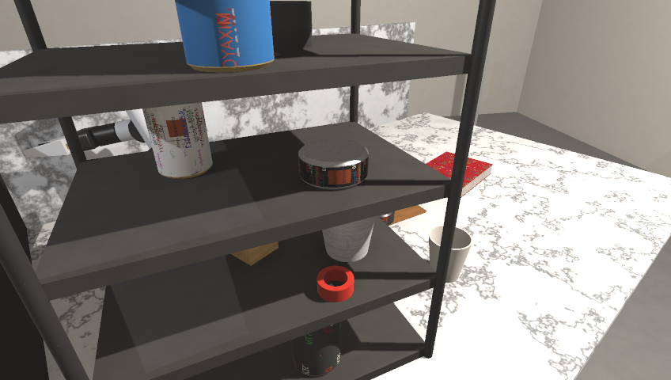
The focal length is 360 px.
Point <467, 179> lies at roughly 105.5 centimetres from the camera.
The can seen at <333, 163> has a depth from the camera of 40.4 centimetres.
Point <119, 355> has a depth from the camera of 39.4 centimetres.
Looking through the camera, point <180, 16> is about 28.2 centimetres away.
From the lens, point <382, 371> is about 54.6 centimetres away.
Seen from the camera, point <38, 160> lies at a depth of 95.6 centimetres.
